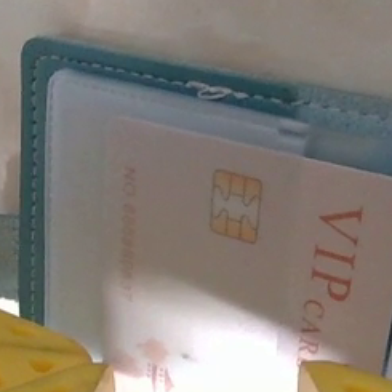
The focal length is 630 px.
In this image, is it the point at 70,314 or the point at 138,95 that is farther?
the point at 70,314

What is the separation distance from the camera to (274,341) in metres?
0.10

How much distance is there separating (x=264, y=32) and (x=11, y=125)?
64 millimetres

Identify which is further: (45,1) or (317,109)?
(45,1)

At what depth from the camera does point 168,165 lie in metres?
0.11

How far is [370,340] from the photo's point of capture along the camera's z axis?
3.81 inches

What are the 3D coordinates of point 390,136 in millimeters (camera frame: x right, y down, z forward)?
(29, -9, 93)

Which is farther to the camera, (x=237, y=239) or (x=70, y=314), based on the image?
(x=70, y=314)

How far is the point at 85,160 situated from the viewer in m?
0.12

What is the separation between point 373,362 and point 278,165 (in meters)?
0.03

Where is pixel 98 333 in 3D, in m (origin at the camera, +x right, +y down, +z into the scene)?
(-0.020, 0.028, 0.129)

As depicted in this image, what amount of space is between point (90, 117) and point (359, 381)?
64 millimetres

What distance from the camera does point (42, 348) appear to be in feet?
0.38

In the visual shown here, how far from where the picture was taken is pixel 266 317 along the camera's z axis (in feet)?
0.34

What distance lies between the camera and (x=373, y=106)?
0.09 meters

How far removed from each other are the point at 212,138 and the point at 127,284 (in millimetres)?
36

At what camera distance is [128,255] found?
0.12 meters

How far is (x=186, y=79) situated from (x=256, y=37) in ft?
0.05

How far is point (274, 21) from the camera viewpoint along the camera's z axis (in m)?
0.10

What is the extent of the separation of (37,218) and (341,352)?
0.07 metres

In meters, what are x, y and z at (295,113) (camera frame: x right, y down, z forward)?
(0.015, -0.013, 0.098)
